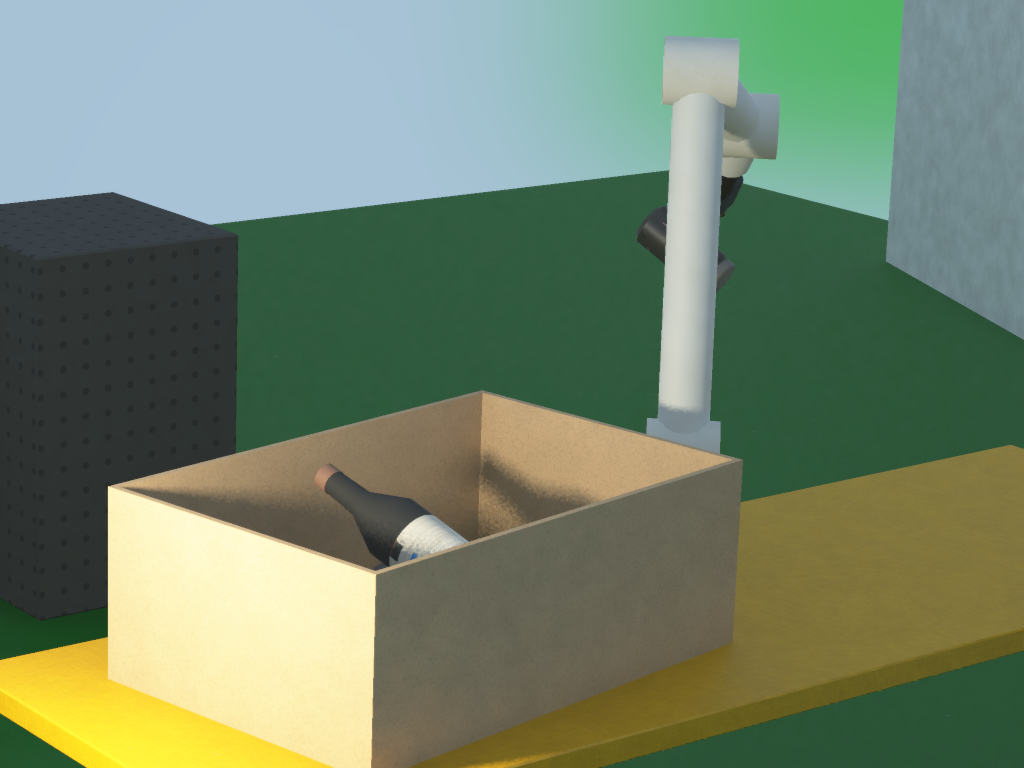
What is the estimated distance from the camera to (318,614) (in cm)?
299.3

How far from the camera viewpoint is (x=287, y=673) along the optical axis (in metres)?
3.039

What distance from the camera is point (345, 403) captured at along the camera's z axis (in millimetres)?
6696

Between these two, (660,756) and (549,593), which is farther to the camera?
(660,756)

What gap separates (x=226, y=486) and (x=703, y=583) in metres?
0.550

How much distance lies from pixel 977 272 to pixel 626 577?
468.1 cm

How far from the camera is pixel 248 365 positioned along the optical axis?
22.939ft

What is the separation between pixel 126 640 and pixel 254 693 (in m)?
0.200

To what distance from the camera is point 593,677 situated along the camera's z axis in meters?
3.232

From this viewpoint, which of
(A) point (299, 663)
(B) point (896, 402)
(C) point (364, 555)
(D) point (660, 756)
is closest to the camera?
(A) point (299, 663)

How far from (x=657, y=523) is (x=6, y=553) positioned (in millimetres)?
2291

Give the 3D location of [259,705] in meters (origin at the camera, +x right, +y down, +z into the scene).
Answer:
(-0.263, 0.334, 3.077)

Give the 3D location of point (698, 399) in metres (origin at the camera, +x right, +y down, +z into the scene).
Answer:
(0.230, 0.019, 3.646)

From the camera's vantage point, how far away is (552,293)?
7.823 metres

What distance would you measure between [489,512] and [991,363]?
3828mm

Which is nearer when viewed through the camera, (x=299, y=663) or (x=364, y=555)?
(x=299, y=663)

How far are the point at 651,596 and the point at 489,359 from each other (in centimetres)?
386.0

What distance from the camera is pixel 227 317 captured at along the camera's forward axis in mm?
5329

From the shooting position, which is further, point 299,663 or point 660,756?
point 660,756

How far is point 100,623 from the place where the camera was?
5229 millimetres

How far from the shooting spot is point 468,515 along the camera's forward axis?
3.633 metres

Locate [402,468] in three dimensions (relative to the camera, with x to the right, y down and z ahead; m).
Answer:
(-0.130, 0.101, 3.523)

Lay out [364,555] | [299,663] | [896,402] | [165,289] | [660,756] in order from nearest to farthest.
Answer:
1. [299,663]
2. [364,555]
3. [660,756]
4. [165,289]
5. [896,402]
